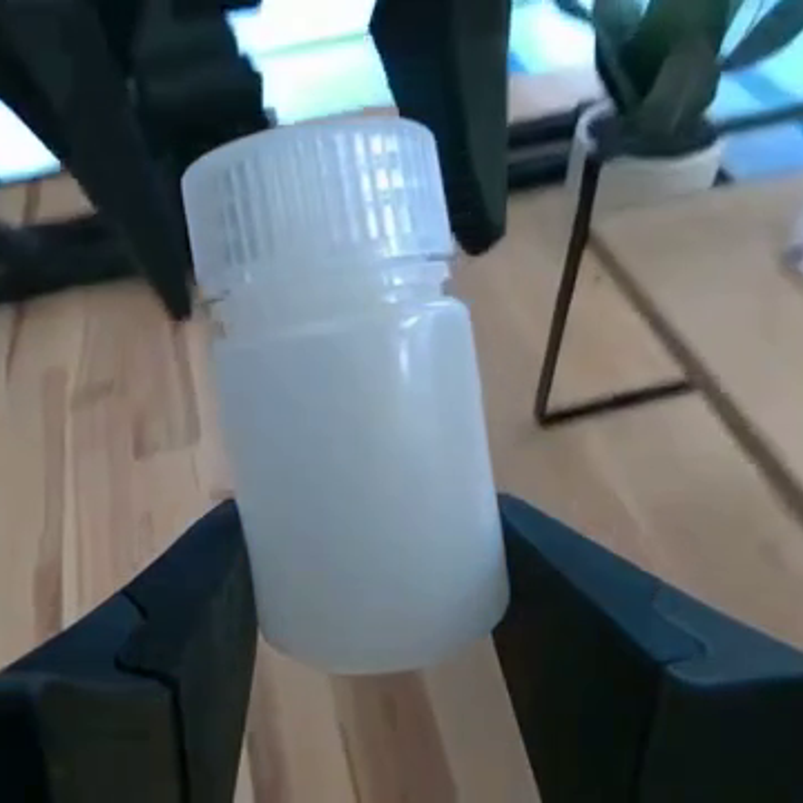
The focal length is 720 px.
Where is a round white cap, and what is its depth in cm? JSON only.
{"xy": [315, 197], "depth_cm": 8.3}
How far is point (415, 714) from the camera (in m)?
0.333
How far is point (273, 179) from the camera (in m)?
0.083
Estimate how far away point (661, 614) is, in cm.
6.8
